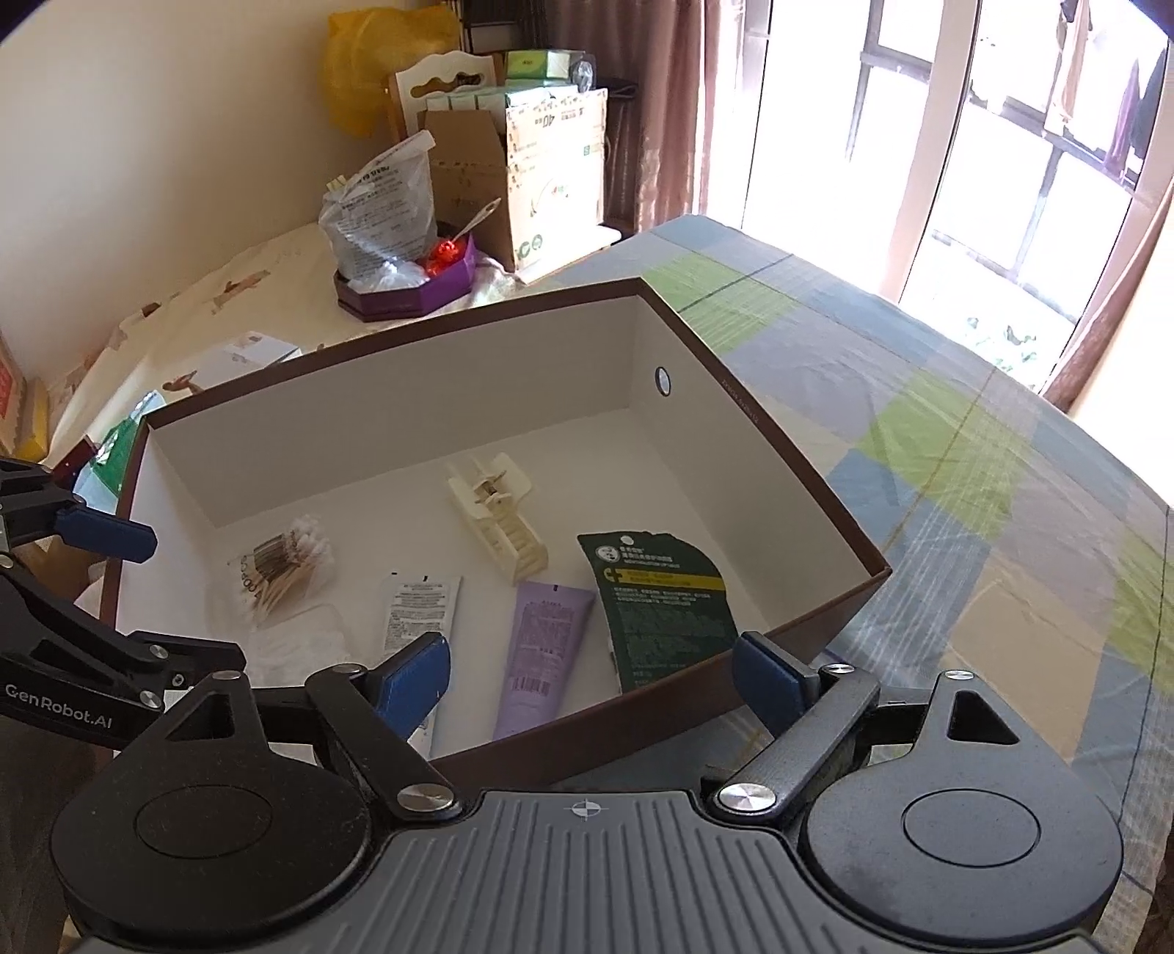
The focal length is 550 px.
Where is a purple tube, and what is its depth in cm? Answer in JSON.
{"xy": [548, 614], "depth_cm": 31.1}
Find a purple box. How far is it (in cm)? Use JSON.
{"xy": [401, 303], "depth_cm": 98.9}
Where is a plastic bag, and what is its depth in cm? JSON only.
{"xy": [376, 220], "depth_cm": 100.5}
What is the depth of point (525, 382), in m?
0.374
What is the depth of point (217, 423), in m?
0.288
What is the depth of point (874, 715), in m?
0.080
